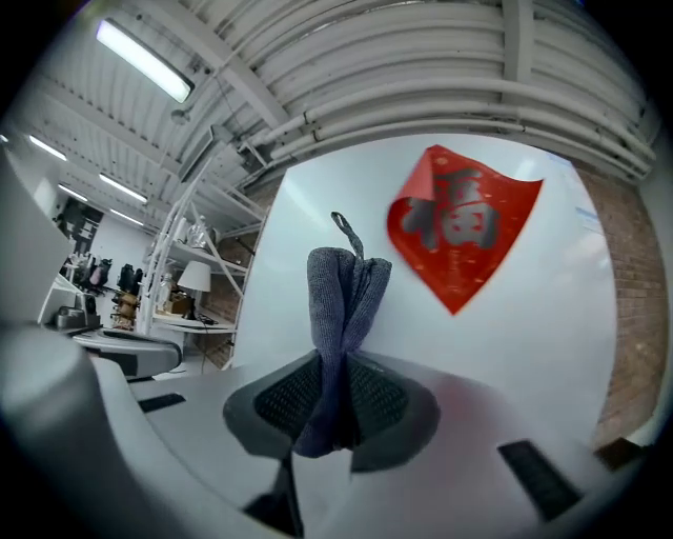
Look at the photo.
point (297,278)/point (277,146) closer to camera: Point (297,278)
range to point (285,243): 21.0 cm
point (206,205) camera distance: 98.1 cm
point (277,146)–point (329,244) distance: 166.0 cm
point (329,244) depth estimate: 17.8 cm
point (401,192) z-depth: 11.6 cm
